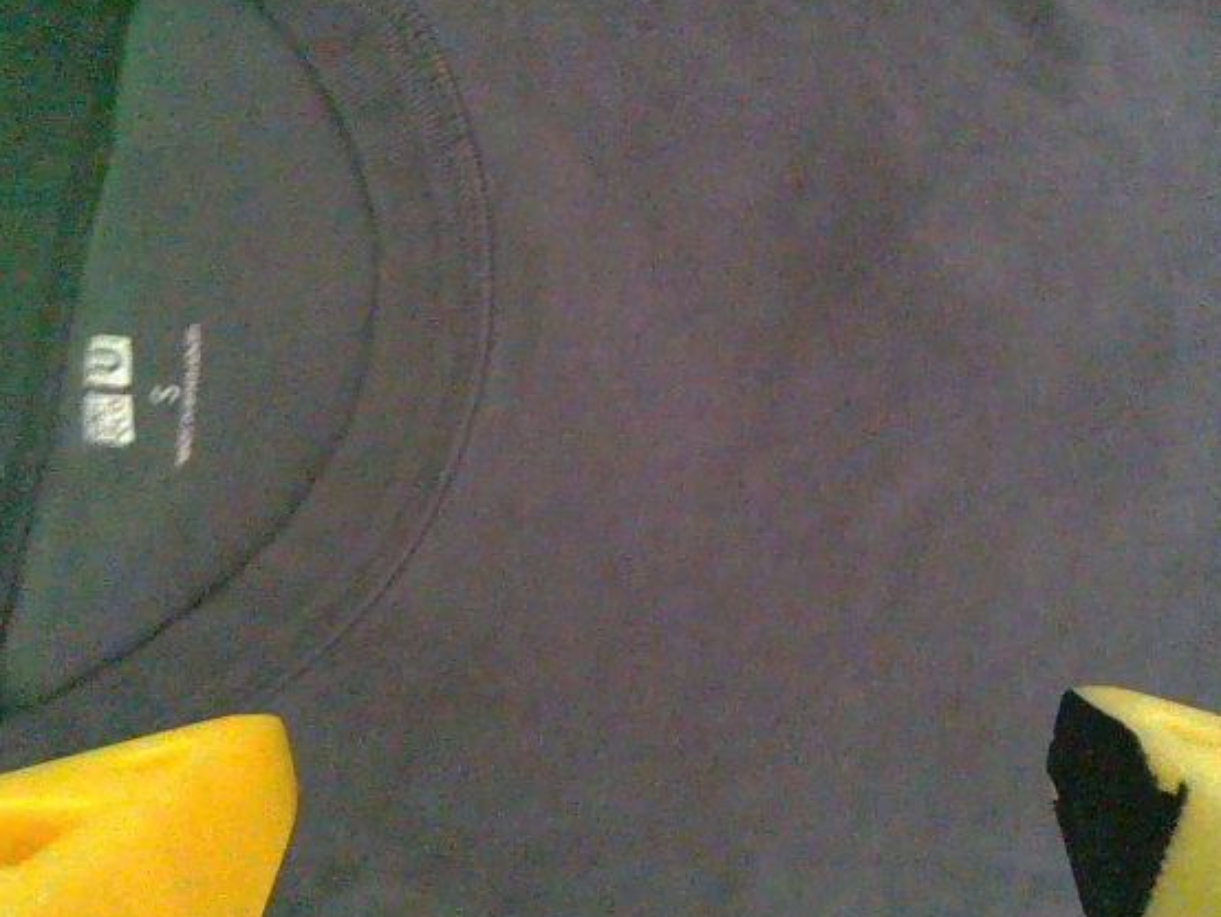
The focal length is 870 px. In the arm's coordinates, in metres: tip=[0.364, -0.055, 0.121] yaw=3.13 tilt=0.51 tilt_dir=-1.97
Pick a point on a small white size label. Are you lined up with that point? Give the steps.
Small white size label: pixel (115, 419)
Spot straight below the gripper: (576, 575)
Offset right in the image ≈ -0.099 m
Offset up in the image ≈ 0.038 m
Image right, in the arm's axes = (cos(yaw), sin(yaw)) = (cos(3.13), sin(3.13)) = (-1.000, 0.012)
Image up, in the arm's axes = (-sin(yaw), cos(yaw)) = (-0.012, -1.000)
Move = offset right · image right + offset up · image up = -0.099 · (-1.000, 0.012) + 0.038 · (-0.012, -1.000) = (0.099, -0.039) m
New position = tip + move = (0.364, -0.055) + (0.099, -0.039) = (0.463, -0.094) m
Distance to move = √(0.099² + (-0.039)²) = 0.106 m
Lined up (within 0.02 m)? 0.106 ≥ 0.02, so no
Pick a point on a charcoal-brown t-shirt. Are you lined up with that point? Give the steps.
Charcoal-brown t-shirt: pixel (845, 325)
Spot straight below the gripper: (576, 575)
Offset right in the image ≈ 0.067 m
Offset up in the image ≈ 0.058 m
Image right, in the arm's axes = (cos(yaw), sin(yaw)) = (cos(3.13), sin(3.13)) = (-1.000, 0.012)
Image up, in the arm's axes = (-sin(yaw), cos(yaw)) = (-0.012, -1.000)
Move = offset right · image right + offset up · image up = 0.067 · (-1.000, 0.012) + 0.058 · (-0.012, -1.000) = (-0.068, -0.057) m
New position = tip + move = (0.364, -0.055) + (-0.068, -0.057) = (0.296, -0.112) m
Distance to move = √((-0.068)² + (-0.057)²) = 0.089 m
Lined up (within 0.02 m)? 0.089 ≥ 0.02, so no
